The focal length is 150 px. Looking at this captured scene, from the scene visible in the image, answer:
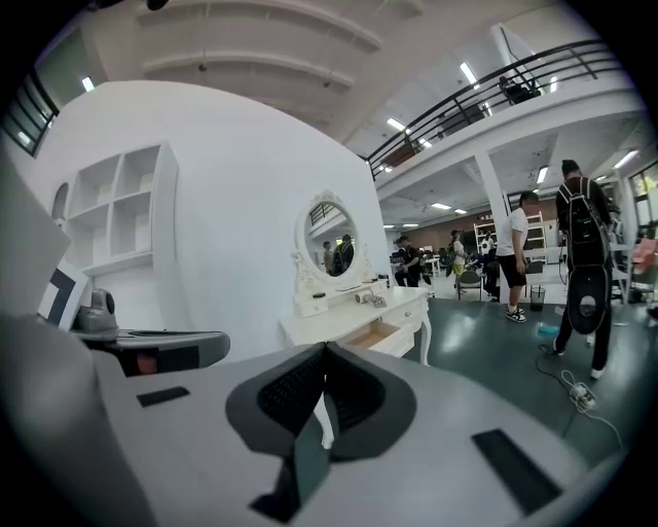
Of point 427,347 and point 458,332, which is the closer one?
point 427,347

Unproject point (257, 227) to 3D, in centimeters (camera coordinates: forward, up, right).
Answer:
(92.5, 24.9, -44.6)

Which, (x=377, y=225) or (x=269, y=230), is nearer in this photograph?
(x=269, y=230)

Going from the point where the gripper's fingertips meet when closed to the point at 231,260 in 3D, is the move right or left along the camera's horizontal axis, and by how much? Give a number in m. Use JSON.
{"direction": "left", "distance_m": 0.570}

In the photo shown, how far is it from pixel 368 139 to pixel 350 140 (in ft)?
1.937

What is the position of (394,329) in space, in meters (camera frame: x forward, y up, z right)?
(0.698, -0.309, 0.328)

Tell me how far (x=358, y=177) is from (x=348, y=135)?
4.095m

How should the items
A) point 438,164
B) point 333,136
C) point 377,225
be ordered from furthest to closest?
point 333,136
point 438,164
point 377,225

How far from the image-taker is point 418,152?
228.3 centimetres

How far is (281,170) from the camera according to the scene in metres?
0.997

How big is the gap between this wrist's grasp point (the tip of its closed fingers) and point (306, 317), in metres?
0.836

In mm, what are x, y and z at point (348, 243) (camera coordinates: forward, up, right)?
(1232, 189, 165)

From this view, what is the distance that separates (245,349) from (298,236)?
31.99 inches

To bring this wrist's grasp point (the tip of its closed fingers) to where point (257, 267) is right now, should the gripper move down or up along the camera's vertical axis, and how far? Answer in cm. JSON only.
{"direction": "up", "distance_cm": 5.2}

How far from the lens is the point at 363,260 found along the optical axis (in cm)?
124.5

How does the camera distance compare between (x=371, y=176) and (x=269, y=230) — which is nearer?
(x=269, y=230)

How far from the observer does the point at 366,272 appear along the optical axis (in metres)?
1.249

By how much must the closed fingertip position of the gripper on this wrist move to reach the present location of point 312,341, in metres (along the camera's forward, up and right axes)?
(0.504, -0.257, -0.057)

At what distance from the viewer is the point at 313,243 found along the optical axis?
108.1 centimetres

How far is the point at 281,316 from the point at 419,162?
130.07 inches

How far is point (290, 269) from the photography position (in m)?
1.013

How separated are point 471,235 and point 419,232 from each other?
1.936 meters

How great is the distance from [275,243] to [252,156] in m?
0.660

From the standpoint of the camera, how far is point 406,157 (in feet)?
8.903

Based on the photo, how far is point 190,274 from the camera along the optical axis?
734 millimetres

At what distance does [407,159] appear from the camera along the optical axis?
2.687 m

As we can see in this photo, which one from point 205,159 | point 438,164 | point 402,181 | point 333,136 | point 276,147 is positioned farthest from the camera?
point 333,136
